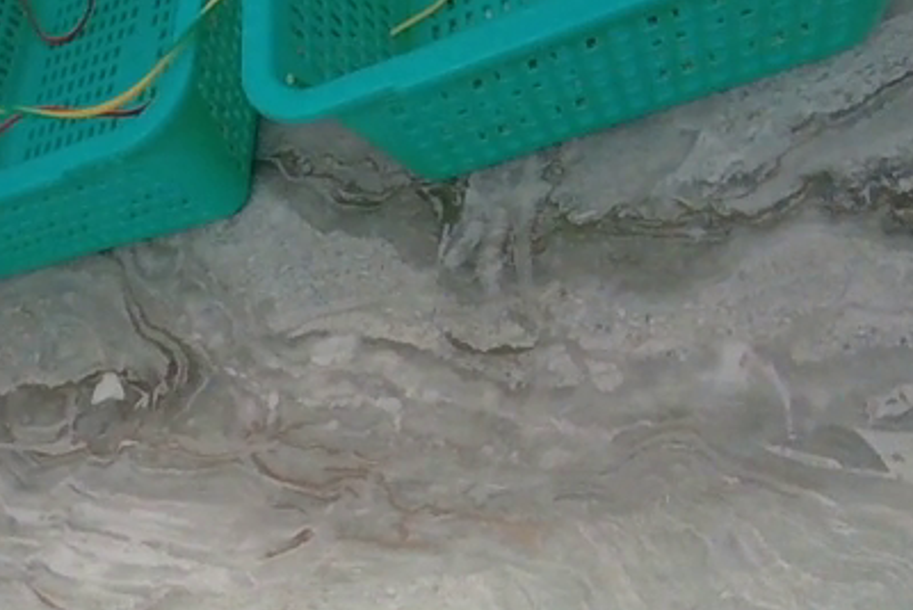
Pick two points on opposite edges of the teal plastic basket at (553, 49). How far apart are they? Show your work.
Real span ≈ 23.7 cm
Opposite edges: (247, 34), (866, 34)
Apparent span = 866 − 247 = 619 px
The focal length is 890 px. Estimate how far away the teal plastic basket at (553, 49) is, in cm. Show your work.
Distance = focal length × real span ÷ apparent span = 890 × 23.7 ÷ 619 = 34.1 cm
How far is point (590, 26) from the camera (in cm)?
28.8
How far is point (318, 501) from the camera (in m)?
0.388
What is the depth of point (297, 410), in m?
0.411
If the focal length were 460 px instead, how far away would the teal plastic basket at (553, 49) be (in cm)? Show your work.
Distance = focal length × real span ÷ apparent span = 460 × 23.7 ÷ 619 = 17.6 cm
